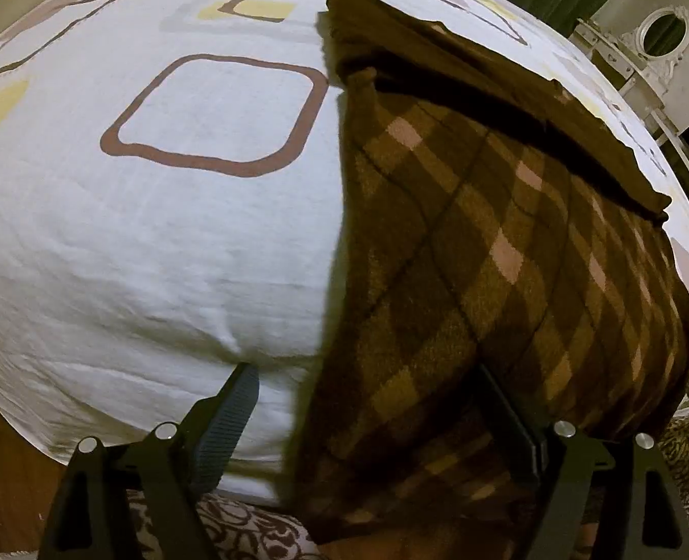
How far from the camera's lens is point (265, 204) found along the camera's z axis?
11.1cm

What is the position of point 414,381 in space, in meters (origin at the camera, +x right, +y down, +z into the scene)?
(0.023, 0.033, 0.098)

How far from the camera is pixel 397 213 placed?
111 millimetres

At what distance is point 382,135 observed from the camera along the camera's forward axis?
5.06 inches

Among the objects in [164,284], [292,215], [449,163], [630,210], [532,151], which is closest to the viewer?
[164,284]

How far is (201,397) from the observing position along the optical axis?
0.09 metres

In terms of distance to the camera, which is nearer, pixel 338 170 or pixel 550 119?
pixel 338 170

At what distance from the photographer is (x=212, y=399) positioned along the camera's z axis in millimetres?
80

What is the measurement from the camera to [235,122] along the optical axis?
0.12 meters

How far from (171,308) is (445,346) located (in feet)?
0.30

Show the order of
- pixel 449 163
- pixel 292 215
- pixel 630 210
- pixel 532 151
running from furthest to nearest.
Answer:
pixel 630 210
pixel 532 151
pixel 449 163
pixel 292 215

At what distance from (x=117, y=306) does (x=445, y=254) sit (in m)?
0.12

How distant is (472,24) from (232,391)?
534mm

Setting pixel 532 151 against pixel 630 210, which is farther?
pixel 630 210

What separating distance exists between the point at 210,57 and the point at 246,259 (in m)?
0.14

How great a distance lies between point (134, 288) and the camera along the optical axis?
0.09 metres

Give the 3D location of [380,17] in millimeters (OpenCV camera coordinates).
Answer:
(23, -200, 176)

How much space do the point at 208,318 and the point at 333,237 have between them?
0.05 meters

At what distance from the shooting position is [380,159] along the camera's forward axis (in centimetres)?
12.1

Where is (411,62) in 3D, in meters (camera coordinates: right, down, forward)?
(0.036, -0.124, 0.146)

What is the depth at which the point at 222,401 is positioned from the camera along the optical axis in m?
0.08

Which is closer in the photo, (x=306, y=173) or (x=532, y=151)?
(x=306, y=173)

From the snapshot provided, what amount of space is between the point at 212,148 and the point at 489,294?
0.12 m
